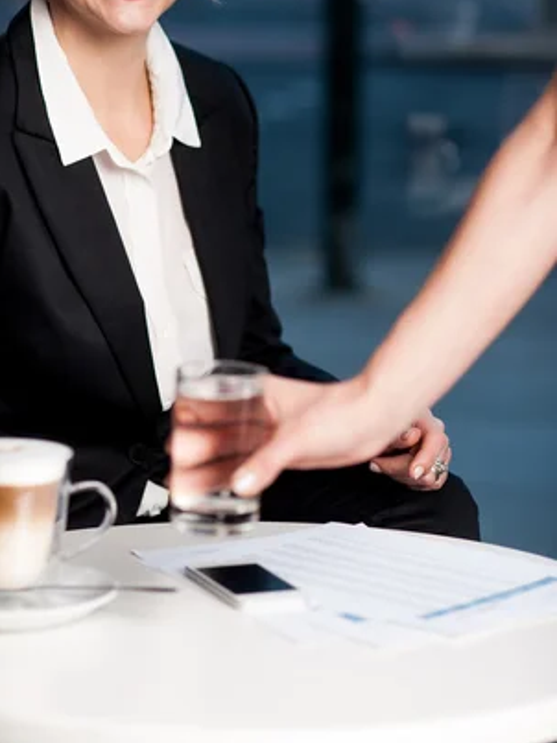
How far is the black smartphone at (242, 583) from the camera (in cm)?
270.6
